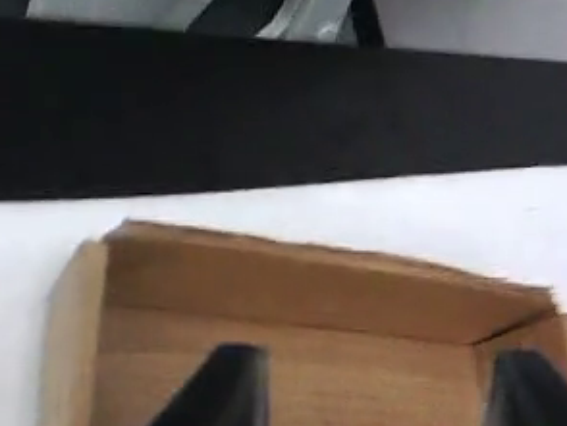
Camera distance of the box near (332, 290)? 28.9 cm.
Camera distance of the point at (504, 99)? 38.3 cm.
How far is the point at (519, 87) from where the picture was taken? 39.0 cm.
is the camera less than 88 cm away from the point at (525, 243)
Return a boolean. True
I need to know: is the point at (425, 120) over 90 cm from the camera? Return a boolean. False
